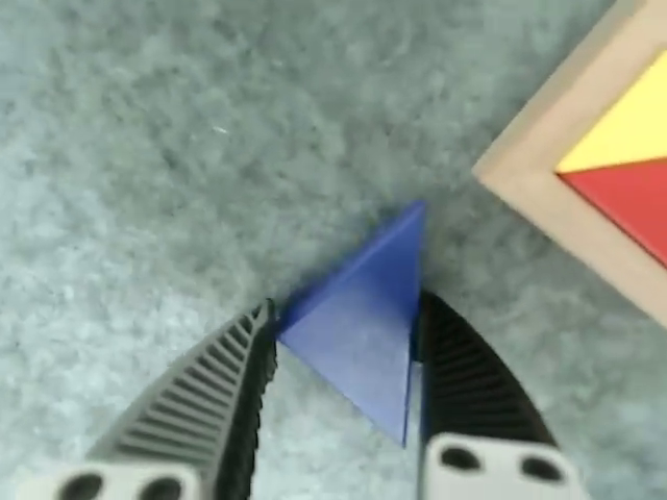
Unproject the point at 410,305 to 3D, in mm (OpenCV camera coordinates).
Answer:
(19, 14, 104)

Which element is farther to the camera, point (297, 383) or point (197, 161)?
point (297, 383)

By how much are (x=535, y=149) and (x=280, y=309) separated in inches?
2.54

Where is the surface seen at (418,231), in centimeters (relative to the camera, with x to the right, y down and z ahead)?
(2.0, -0.3, 9.9)

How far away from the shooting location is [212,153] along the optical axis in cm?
9.6

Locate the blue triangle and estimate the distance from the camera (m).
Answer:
[359, 311], 0.104 m

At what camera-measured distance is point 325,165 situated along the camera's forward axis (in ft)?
0.322

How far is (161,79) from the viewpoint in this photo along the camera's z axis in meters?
0.089

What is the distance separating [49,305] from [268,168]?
0.196 feet

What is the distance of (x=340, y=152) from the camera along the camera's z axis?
3.83 inches

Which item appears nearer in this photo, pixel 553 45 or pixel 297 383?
pixel 553 45

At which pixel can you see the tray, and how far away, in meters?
[542,157], 0.092 meters

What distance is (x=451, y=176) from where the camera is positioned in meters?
0.100

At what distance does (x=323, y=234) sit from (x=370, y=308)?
19 mm

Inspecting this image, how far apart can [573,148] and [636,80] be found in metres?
0.016

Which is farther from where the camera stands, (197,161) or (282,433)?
(282,433)

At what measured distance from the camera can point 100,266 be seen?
0.105 metres

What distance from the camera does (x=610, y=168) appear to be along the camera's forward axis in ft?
0.305

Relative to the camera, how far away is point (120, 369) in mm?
118
